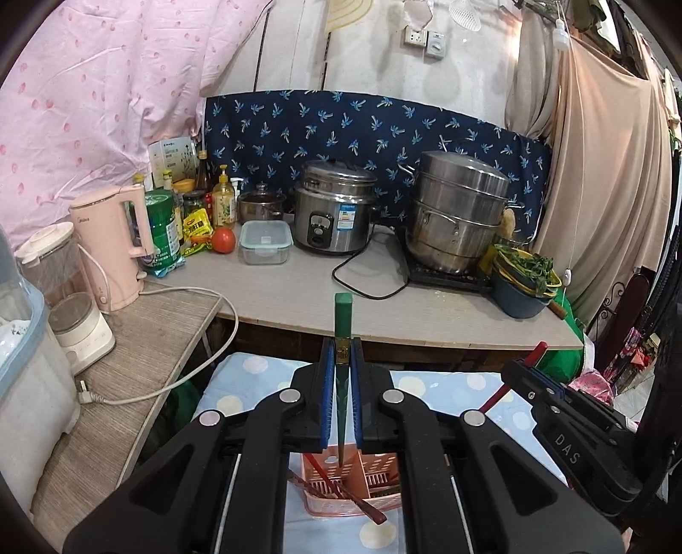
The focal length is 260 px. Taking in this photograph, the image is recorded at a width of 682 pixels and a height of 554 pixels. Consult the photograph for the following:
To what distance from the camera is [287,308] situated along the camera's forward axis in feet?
1.87

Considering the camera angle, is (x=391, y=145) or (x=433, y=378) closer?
(x=433, y=378)

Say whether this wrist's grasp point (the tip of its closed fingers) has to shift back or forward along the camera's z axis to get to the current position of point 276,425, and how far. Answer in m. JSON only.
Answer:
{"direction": "back", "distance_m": 0.067}

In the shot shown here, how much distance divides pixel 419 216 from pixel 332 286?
310 mm

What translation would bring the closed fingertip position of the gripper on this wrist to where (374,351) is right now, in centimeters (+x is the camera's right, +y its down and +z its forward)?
(8.1, 15.3, 50.1)

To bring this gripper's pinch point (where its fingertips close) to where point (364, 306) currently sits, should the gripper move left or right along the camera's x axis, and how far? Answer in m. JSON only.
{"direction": "right", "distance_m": 0.053}

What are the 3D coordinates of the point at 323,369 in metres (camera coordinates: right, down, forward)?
(-0.007, 0.035, 0.095)

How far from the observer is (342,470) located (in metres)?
0.26

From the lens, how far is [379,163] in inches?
35.85

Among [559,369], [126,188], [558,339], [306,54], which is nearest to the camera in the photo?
[126,188]

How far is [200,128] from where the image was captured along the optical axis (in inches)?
33.28

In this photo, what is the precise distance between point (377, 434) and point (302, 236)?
734 mm

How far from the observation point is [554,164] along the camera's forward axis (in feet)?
2.43

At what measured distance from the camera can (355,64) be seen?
0.80 meters

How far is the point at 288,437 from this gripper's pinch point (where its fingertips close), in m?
0.07

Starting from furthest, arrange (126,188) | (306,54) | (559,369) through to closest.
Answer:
(306,54) → (559,369) → (126,188)

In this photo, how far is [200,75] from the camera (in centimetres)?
62.0

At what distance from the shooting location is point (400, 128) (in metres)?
0.83

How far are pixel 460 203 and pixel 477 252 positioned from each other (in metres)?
0.17

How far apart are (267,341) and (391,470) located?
488mm

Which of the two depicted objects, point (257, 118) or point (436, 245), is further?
point (257, 118)

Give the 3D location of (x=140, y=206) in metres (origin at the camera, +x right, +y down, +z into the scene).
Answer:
(-0.397, -0.139, 0.390)

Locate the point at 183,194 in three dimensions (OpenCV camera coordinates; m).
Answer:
(-0.536, -0.278, 0.736)

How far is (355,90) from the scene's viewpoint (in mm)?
856

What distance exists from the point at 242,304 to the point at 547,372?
1069 mm

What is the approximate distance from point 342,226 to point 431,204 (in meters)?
0.26

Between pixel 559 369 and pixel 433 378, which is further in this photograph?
pixel 559 369
